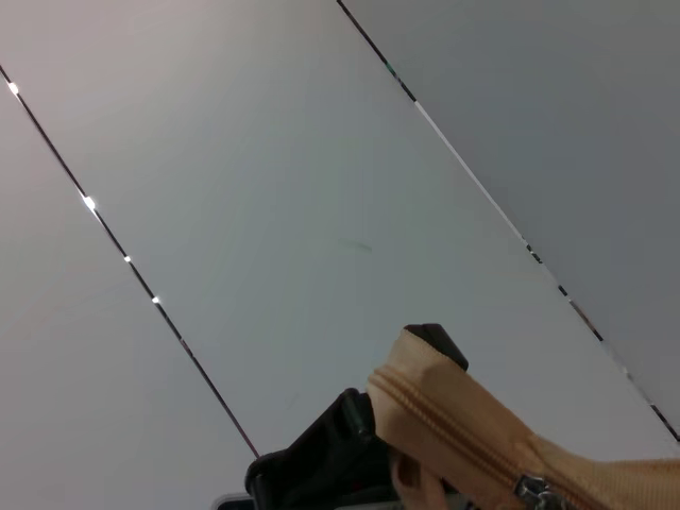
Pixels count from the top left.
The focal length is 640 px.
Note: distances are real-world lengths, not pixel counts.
Query: how far between the spot at <476, 78> and the spot at <228, 86>
Reply in plain English.
Result: The Euclidean distance from the spot at <476, 78> to the spot at <228, 86> measures 307 millimetres.
Query: What's the distance to the spot at <189, 296> from the camera position? Reply in plain English.
Result: The spot at <189, 296> lies at roughly 751 millimetres from the camera.
Query: Not the pixel distance, the real one: how far is the spot at <487, 281> from the spot at <1, 260>? Reply in plain English.
Result: The distance from the spot at <487, 281> to the spot at <1, 260> is 567 millimetres.
Query: The spot at <530, 198> is how far from the camera? Reply in plain English.
Result: The spot at <530, 198> is at a depth of 750 millimetres.
Query: Guess how far the spot at <228, 86> is from the lens. Reply in plain English.
Result: The spot at <228, 86> appears at a camera distance of 812 millimetres.
Query: If I'm looking through this camera, how far away is the spot at <1, 260>? Reply in plain English.
Result: The depth of the spot at <1, 260> is 745 millimetres.
Query: How much distance separates the camera from the spot at <476, 78>? Reply in plain English.
Result: Judging by eye, the spot at <476, 78> is 720 millimetres from the camera.
